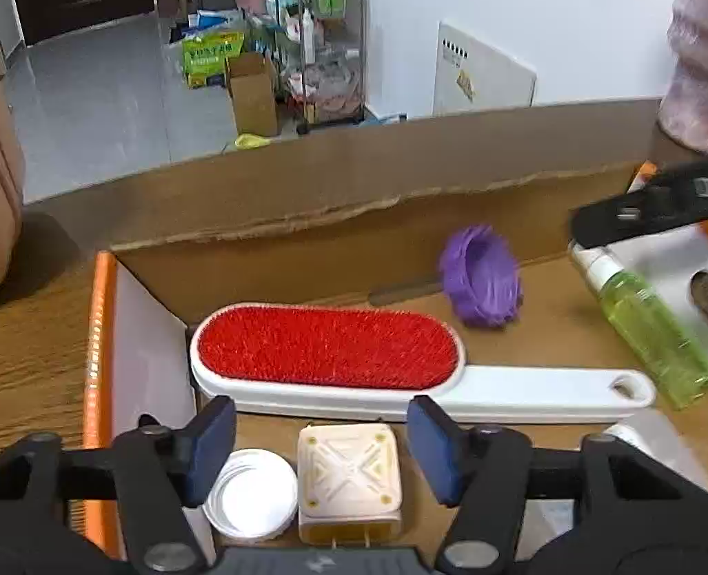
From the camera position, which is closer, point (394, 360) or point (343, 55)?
point (394, 360)

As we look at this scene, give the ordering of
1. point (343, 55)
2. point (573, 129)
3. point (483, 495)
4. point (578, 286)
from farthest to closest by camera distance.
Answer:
1. point (343, 55)
2. point (573, 129)
3. point (578, 286)
4. point (483, 495)

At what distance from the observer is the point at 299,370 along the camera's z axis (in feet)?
0.748

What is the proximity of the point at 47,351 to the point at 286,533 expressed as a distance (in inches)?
7.18

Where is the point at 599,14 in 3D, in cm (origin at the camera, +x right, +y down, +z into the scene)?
(48.0, -51.8, 80.7)

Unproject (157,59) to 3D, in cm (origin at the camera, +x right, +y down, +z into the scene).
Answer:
(-119.8, -140.8, 279.1)

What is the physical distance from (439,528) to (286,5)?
6.787ft

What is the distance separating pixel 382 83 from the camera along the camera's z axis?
180.1 centimetres

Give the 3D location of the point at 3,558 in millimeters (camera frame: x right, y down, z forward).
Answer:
(-44, 35, 47)

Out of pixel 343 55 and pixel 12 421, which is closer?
pixel 12 421

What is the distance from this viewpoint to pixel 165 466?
8.9cm

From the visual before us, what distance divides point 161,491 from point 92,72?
3405 mm

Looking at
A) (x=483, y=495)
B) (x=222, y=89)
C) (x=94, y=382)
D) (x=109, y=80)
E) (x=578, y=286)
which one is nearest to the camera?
(x=483, y=495)

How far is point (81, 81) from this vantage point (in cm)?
263.1

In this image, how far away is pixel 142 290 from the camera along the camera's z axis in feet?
0.791

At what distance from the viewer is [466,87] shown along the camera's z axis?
1286 mm

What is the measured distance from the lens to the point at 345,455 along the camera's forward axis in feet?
0.637

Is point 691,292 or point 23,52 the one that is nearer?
point 691,292

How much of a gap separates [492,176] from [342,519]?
0.313m

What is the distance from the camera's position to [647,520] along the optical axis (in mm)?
61

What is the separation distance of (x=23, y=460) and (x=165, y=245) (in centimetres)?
17.0

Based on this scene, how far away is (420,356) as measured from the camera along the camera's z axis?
0.775 ft

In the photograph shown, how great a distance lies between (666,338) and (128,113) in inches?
100.13
